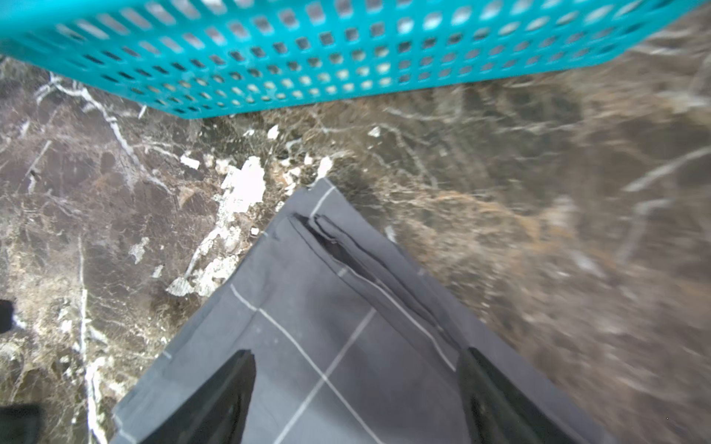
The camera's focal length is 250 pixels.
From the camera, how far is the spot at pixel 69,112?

224 mm

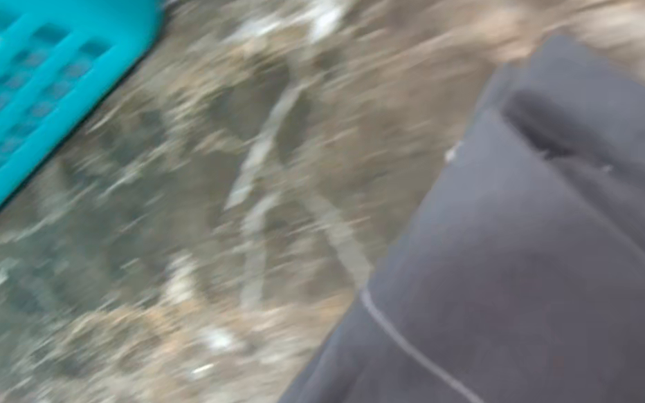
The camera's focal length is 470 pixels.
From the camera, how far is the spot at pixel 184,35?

189 mm

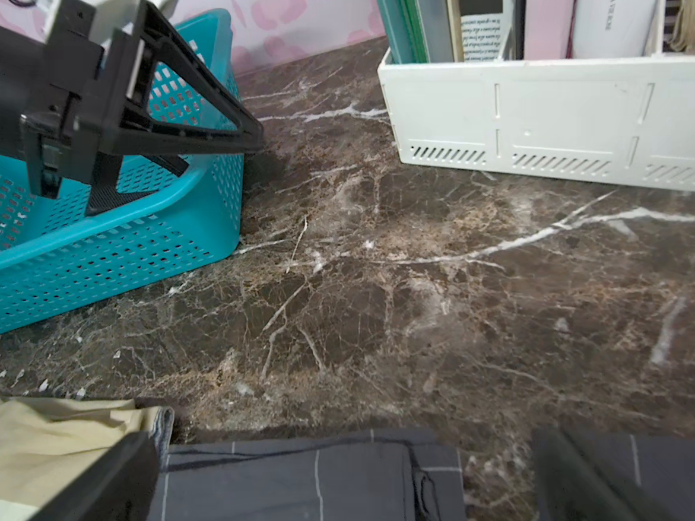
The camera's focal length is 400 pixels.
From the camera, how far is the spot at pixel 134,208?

257 mm

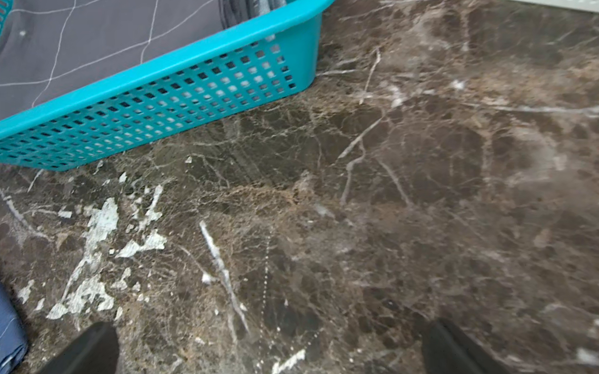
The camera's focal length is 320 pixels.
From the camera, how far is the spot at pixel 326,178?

247 mm

